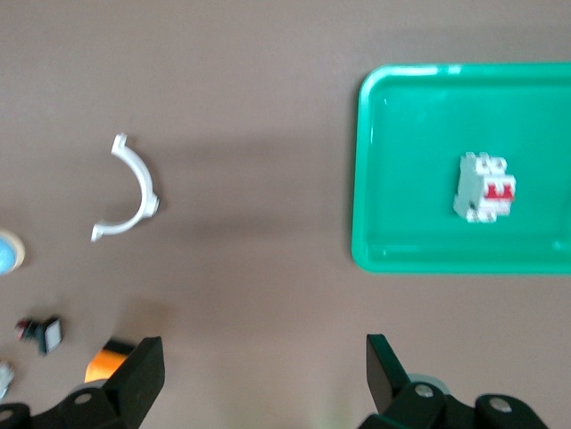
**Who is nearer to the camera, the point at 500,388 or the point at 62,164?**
point at 62,164

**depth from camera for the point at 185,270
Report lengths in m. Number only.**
0.512

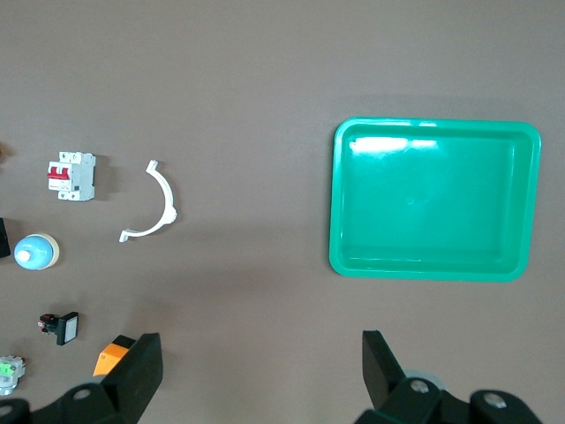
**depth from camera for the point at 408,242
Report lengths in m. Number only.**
0.592

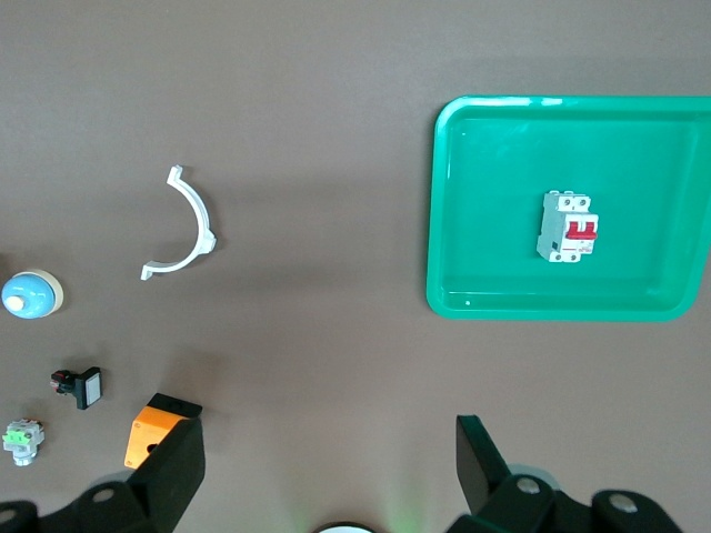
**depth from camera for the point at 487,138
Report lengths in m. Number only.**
0.500

